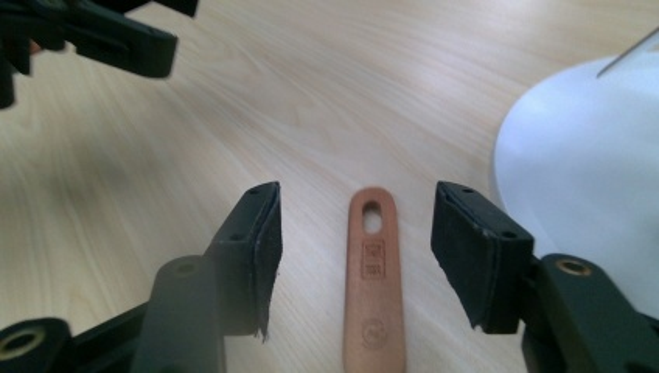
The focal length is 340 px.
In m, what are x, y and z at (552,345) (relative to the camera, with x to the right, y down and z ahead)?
(0.042, 0.030, 0.062)

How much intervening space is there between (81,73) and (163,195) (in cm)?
24.4

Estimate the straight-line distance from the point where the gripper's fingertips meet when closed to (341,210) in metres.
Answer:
0.076

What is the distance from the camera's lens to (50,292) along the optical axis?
186 millimetres

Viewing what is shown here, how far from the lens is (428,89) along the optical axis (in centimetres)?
24.3

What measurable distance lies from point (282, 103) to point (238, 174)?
74mm

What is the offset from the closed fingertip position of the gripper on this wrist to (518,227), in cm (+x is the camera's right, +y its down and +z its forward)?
(3.3, 0.3, -3.9)

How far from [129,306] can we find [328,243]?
4.22 inches

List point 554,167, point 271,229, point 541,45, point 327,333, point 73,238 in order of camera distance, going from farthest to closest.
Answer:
point 541,45, point 73,238, point 554,167, point 327,333, point 271,229

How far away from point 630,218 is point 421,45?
0.194m

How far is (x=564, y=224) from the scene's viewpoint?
15.0cm

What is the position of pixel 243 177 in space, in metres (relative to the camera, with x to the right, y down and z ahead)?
(-0.055, -0.005, 0.217)

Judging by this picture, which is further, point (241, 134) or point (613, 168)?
point (241, 134)

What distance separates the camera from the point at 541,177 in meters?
0.167

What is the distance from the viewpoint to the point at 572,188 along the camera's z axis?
0.526ft

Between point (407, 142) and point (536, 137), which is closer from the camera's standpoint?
point (536, 137)

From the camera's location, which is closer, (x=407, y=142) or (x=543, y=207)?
(x=543, y=207)

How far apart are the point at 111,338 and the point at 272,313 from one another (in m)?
0.103

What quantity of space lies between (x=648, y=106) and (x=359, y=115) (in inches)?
6.36

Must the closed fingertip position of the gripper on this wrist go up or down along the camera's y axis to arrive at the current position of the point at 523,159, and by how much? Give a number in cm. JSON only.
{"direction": "up", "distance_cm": 2.0}

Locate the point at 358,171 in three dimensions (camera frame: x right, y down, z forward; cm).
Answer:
(1.8, -0.8, 20.4)

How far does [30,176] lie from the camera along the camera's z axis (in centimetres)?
25.7

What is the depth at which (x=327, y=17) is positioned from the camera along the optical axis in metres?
0.342

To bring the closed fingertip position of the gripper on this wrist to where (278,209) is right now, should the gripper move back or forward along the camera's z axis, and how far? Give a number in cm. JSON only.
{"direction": "back", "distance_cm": 1.9}

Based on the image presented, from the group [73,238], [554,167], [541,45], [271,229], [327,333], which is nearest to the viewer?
[271,229]

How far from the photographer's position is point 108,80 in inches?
13.29

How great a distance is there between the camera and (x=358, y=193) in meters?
0.186
